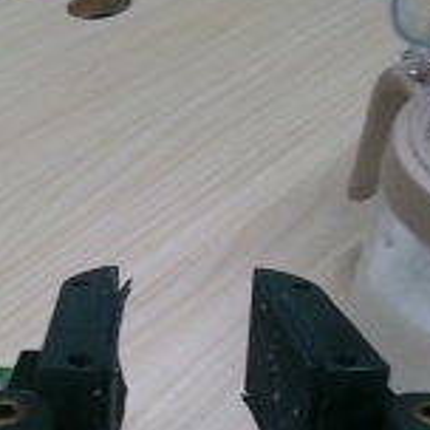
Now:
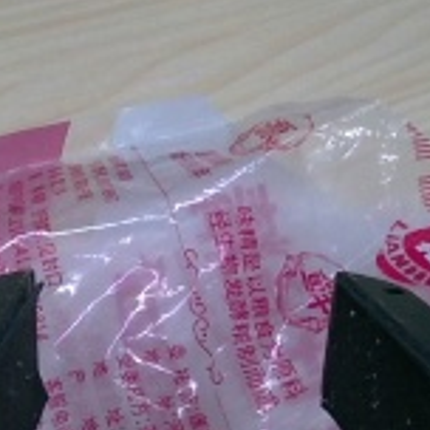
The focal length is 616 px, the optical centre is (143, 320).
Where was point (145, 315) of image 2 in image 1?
out of view
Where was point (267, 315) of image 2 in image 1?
out of view
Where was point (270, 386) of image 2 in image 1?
out of view
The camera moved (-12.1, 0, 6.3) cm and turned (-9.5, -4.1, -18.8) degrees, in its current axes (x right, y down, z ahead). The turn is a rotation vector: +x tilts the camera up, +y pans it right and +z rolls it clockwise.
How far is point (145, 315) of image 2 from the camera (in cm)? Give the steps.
Match in image 1: out of view, so can't triangulate
Depth by eye ≈ 12.3 cm
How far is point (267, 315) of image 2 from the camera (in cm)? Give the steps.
Match in image 1: out of view, so can't triangulate
Depth by eye ≈ 12.3 cm
